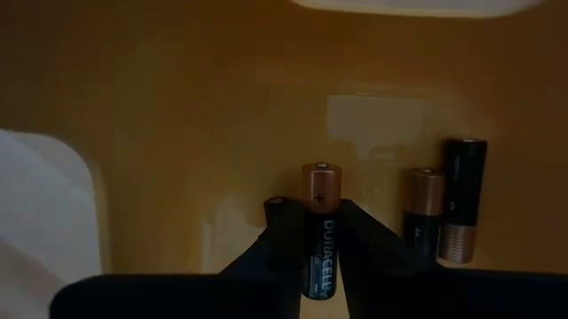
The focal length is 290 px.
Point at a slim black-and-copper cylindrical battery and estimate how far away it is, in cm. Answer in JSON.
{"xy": [320, 173], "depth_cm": 9.4}
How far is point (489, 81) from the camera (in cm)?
11.4
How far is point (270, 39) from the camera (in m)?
0.11
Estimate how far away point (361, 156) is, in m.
0.12
